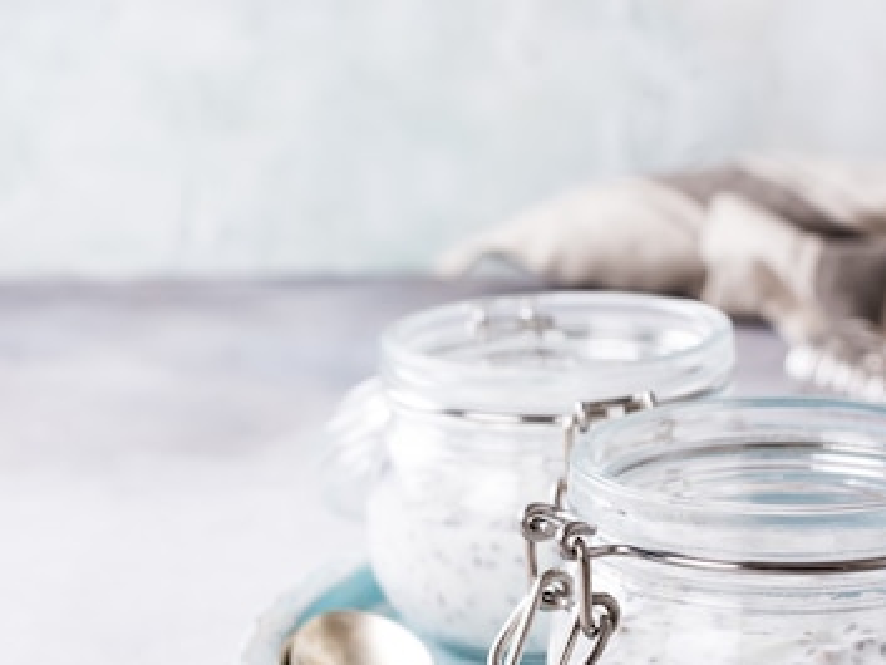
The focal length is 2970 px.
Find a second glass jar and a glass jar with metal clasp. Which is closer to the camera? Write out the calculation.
Second glass jar: at (510, 432), depth ~ 72.4 cm
Glass jar with metal clasp: at (774, 621), depth ~ 60.3 cm
Comparison: 60.3 < 72.4
Answer: glass jar with metal clasp
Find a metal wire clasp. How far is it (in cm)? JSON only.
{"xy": [520, 633], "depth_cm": 62.2}
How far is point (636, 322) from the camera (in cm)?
79.6
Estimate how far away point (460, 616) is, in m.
0.724
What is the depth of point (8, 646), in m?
0.823
